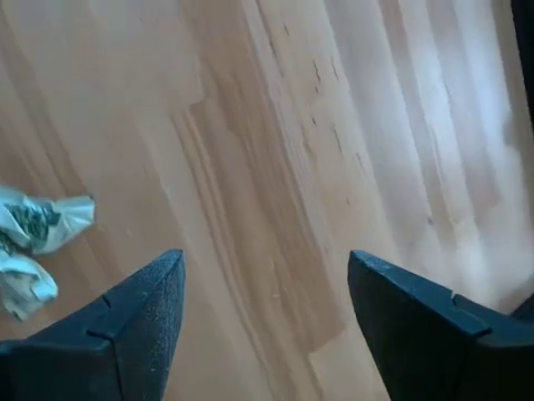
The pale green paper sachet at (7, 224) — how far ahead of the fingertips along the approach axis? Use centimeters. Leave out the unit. 4.0
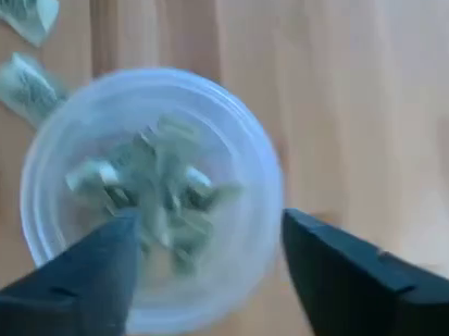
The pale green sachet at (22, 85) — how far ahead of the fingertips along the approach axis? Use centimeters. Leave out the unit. 12.4
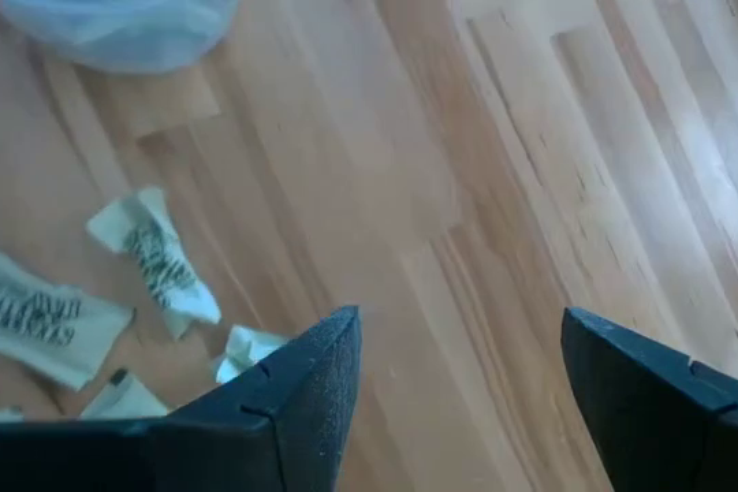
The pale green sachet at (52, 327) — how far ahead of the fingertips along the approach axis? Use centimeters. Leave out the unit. 4.1
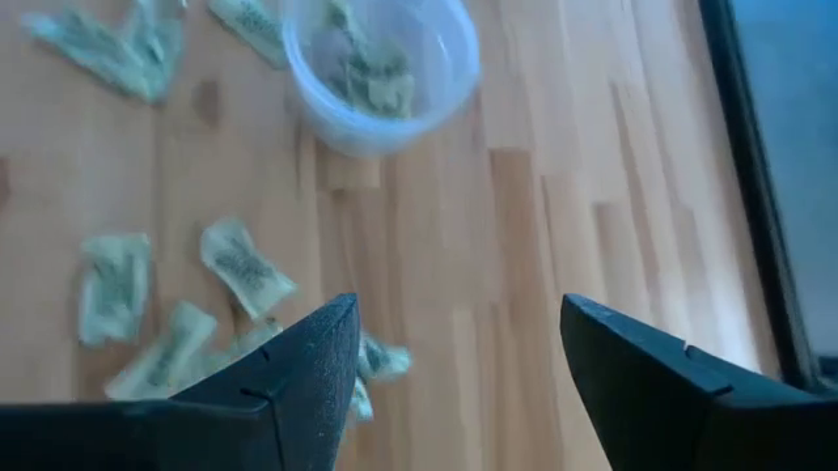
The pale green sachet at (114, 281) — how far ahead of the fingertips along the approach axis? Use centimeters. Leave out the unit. 11.3
